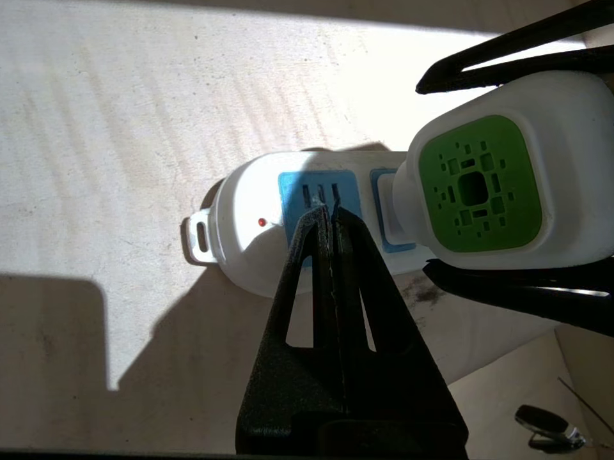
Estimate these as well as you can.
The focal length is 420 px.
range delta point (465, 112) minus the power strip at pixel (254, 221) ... -2.0 centimeters
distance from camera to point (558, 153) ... 10.4 centimeters
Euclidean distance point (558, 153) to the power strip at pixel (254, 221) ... 8.9 centimeters
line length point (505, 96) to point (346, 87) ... 11.5 centimeters
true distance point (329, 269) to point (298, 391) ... 3.4 centimeters
